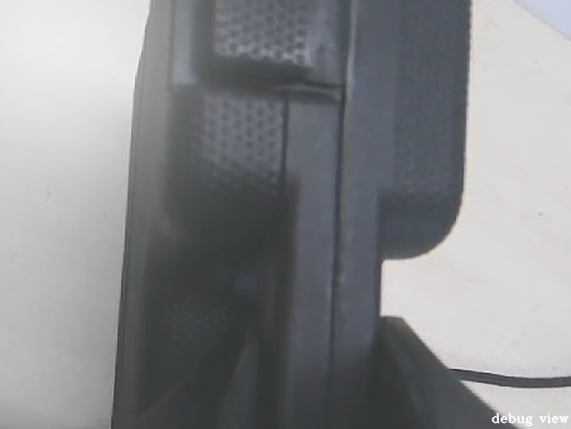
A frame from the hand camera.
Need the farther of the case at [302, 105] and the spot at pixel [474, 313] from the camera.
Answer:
The spot at pixel [474, 313].
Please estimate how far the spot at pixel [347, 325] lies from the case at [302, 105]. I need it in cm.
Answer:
Approximately 3.7 centimetres.
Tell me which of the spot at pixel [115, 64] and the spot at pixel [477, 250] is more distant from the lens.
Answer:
The spot at pixel [477, 250].
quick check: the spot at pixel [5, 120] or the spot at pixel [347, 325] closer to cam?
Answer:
The spot at pixel [347, 325].
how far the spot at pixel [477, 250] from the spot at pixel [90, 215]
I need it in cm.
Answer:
Approximately 26.4 centimetres.
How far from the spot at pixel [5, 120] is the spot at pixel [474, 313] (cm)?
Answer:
Approximately 31.6 centimetres.
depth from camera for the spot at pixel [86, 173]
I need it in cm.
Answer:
Approximately 34.6 centimetres.
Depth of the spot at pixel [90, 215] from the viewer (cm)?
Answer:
Approximately 34.1 centimetres.
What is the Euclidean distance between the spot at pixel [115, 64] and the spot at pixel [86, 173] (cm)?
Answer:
Approximately 7.1 centimetres.
